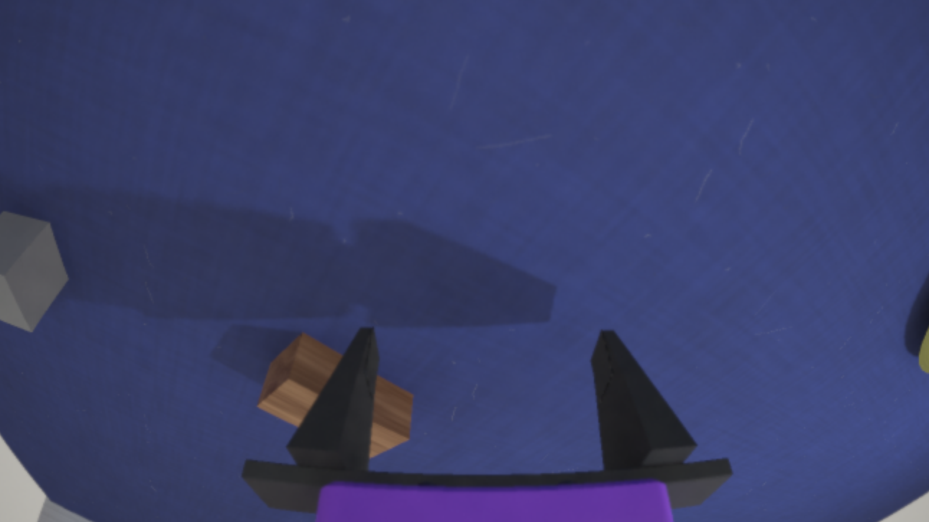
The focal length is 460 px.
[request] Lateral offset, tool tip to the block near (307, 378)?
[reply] 6.8 centimeters left.
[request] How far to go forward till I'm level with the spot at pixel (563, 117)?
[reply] 1.6 centimeters.
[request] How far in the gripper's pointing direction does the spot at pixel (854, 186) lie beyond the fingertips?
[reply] 1.6 centimeters.
